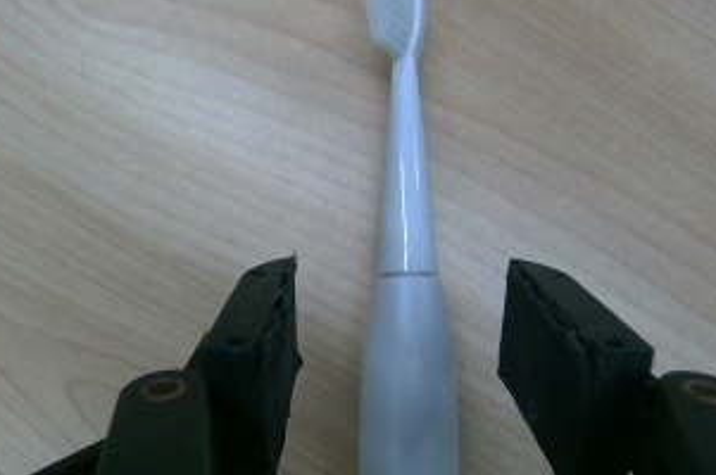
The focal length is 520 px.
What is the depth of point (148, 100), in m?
0.15
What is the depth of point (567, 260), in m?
0.14
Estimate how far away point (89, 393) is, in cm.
14.0
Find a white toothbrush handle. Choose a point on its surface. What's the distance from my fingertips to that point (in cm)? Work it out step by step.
Where the fingertips would meet: at (396, 295), depth ≈ 11.2 cm
White toothbrush handle: at (407, 390), depth ≈ 10.0 cm
Ahead = object depth − fingertip depth = 10.0 − 11.2 = -1.2 cm
Right of the fingertips ≈ 0.1 cm
Down from the fingertips ≈ 1.8 cm
Straight-line distance = √(ahead² + right² + down²) = √((-1.2)² + 0.1² + 1.8²) = 2.2 cm
